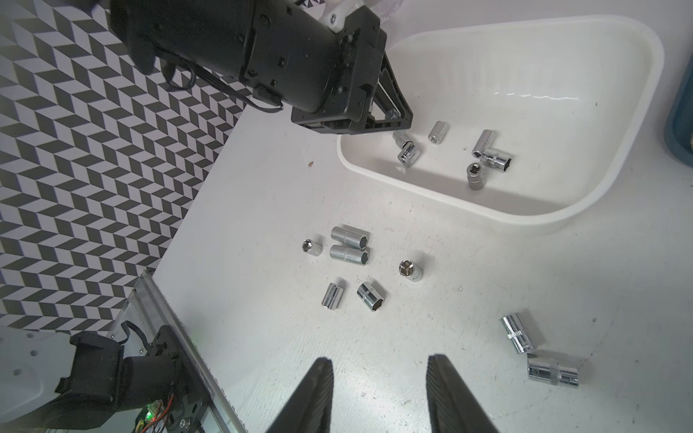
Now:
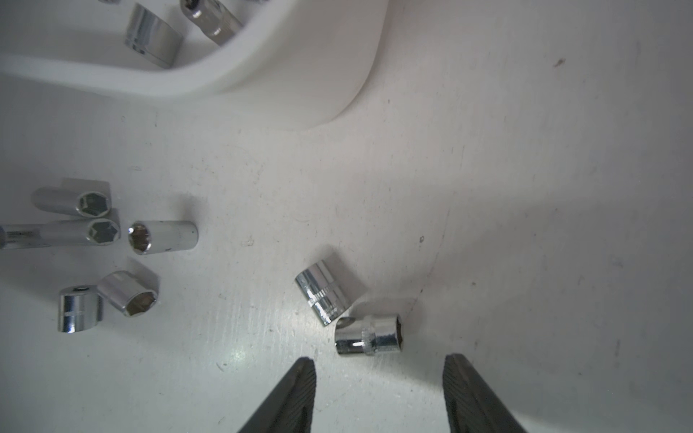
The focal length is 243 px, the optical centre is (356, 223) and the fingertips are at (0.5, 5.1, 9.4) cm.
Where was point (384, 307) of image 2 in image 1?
[560, 357]
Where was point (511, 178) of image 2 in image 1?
[669, 299]
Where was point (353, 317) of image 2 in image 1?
[538, 356]
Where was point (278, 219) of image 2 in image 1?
[484, 281]
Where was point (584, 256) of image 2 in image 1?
out of view
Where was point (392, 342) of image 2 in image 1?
[572, 382]
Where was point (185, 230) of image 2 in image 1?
[417, 270]
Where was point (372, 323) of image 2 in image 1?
[557, 364]
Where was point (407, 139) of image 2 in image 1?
[588, 258]
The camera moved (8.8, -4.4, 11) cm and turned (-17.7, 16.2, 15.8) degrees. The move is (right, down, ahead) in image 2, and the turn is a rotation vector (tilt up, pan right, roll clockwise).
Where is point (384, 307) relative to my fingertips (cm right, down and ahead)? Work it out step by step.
Same point in image 1: (560, 357)
Lens distortion: small
Without the rotation = (560, 357) rotated by (17.7, -16.2, -15.8) degrees = (466, 221)
Disparity in y = 221 - 307 = -86 px
Pixels from centre = 221 - 223 = -2 px
Depth = (focal length * move down - pixels from centre * move ahead) / disparity = (243 * (-4.4) - (-2) * 11) / (-86) = (-1069.2 - (-22)) / (-86) = -1047.2 / (-86) = 12.2 cm
Right of the camera ≈ 1.4 cm
Down from the camera ≈ 4.0 cm
From the fingertips = (right, down, depth) - fingertips = (1.4, 4.0, 12.2) - (0.5, 5.1, 9.4) = (0.9, -1.1, 2.8) cm
Between the fingers? no
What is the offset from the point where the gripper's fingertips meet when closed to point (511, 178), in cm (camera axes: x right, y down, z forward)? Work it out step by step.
Same point in image 1: (669, 299)
Lens distortion: small, but non-square pixels can throw off triangulation
Depth by eye ≈ 10.0 cm
Right of the camera ≈ 6.4 cm
Down from the camera ≈ -1.7 cm
From the fingertips = (right, down, depth) - fingertips = (6.4, -1.7, 10.0) - (0.5, 5.1, 9.4) = (5.9, -6.8, 0.6) cm
Between the fingers? no
